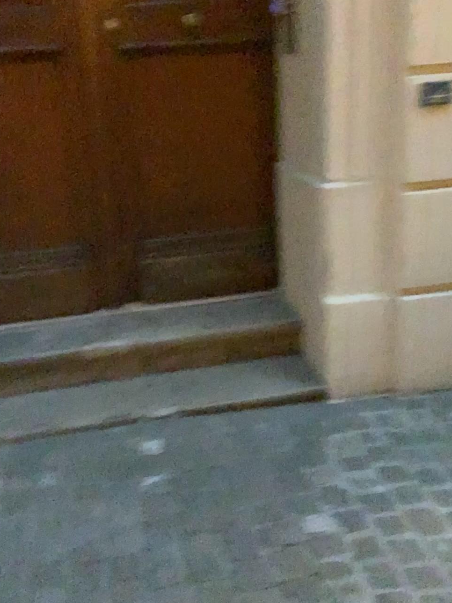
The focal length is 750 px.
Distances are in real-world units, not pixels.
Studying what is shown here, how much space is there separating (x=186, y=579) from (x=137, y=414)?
81cm

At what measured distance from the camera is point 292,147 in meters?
2.73

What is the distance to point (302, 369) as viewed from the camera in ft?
9.34

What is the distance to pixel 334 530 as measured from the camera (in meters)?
2.06

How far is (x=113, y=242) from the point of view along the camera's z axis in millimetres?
2945

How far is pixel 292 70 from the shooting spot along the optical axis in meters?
2.70

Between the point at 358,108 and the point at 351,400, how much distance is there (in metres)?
1.03

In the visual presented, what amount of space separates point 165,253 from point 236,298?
1.13 ft

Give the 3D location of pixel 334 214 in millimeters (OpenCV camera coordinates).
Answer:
(365, -294, 2517)

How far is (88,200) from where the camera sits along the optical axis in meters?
2.87

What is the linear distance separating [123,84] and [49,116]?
0.97 feet

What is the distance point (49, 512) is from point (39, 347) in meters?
0.79

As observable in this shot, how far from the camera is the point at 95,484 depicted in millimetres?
2248

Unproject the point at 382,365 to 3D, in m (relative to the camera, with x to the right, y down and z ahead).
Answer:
(0.57, 0.23, 2.73)

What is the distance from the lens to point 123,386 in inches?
108

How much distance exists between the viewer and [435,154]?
2.49 meters

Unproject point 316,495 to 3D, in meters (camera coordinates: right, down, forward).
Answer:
(0.26, 0.56, 2.20)

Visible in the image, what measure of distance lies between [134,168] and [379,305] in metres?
1.06
